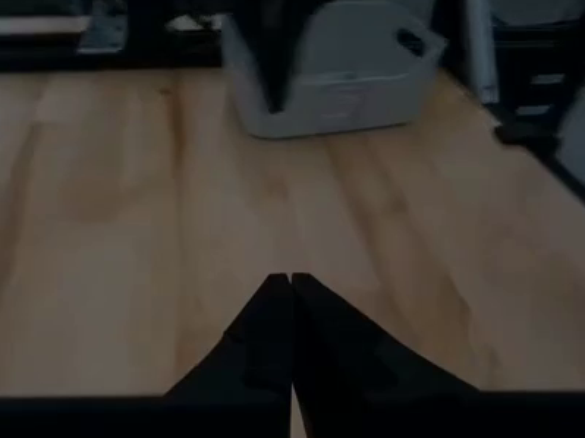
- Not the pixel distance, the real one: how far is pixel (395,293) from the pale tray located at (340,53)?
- Around 316 mm
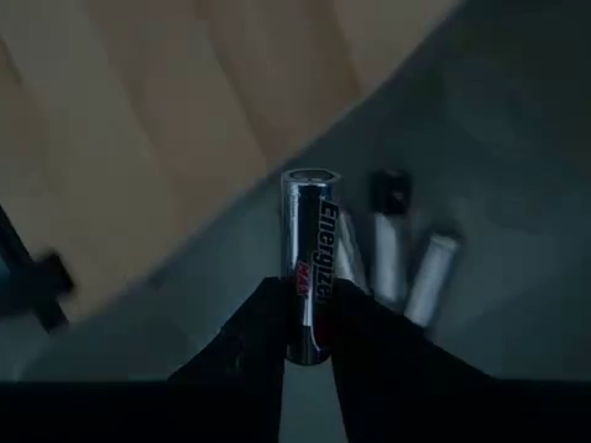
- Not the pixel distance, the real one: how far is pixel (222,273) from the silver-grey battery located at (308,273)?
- Around 106 mm
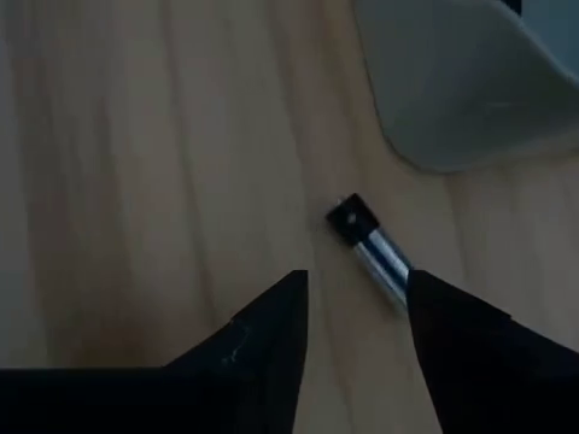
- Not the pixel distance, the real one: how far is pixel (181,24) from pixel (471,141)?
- Around 107 mm
